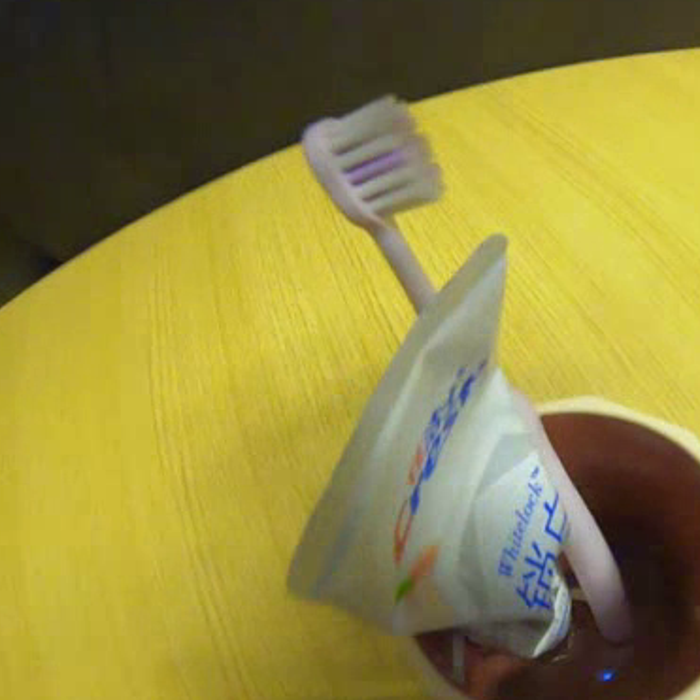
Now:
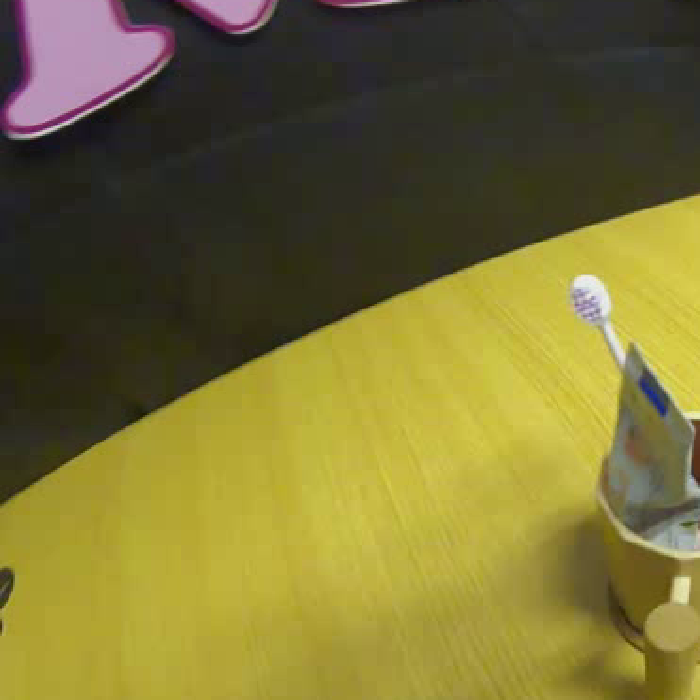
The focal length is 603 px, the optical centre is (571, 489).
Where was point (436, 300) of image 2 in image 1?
[458, 118]
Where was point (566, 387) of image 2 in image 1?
[656, 231]
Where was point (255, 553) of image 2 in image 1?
[209, 457]
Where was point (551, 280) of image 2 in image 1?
[611, 105]
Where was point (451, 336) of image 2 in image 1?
[484, 158]
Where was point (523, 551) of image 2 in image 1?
hidden
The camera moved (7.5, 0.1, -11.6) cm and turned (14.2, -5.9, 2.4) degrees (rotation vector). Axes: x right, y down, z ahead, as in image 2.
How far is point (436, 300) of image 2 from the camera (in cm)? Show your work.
Match in image 1: (458, 118)
Lens distortion: too large to triangulate
Depth ≈ 52.2 cm
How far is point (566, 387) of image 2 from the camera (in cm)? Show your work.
Match in image 1: (656, 231)
Lens distortion: too large to triangulate
Depth ≈ 43.0 cm
